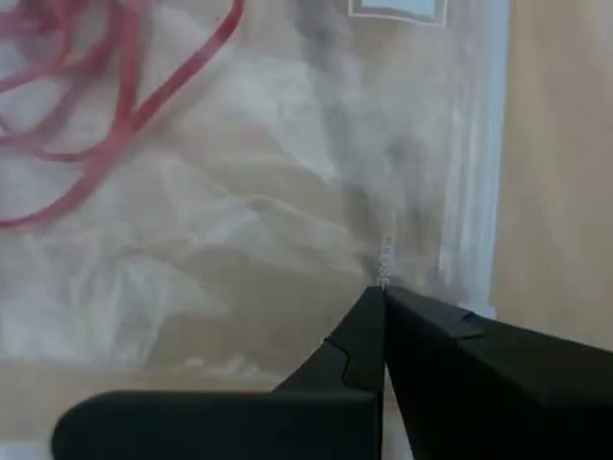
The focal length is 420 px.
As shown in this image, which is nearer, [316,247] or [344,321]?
[344,321]

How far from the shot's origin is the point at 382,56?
0.11 metres

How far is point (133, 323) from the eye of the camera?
0.11m

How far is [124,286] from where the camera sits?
0.11 m

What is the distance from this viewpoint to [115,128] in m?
0.11

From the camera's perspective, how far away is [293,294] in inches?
4.18

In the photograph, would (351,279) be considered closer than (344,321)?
No

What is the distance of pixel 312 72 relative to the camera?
0.360ft

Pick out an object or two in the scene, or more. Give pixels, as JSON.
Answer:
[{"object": "red bands", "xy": [47, 104]}]

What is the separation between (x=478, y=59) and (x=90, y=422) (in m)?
0.12

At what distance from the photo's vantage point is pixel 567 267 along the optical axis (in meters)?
0.10

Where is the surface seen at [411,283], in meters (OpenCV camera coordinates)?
(0.027, 0.014, 0.105)

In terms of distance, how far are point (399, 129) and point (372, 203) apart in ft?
0.07

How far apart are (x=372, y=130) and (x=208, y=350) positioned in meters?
0.07

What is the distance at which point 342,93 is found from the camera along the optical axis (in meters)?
0.11

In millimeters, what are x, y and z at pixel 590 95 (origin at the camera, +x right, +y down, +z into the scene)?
(81, -38, 110)

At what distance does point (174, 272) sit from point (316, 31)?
2.89 inches
